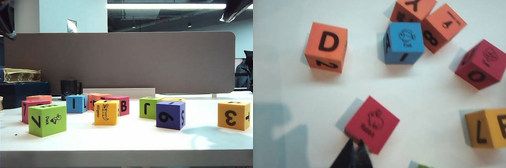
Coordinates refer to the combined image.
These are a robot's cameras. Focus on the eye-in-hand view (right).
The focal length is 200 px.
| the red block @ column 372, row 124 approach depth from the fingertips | 12 centimetres |
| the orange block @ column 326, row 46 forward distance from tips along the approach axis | 19 centimetres |
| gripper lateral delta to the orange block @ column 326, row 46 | left: 6 centimetres |
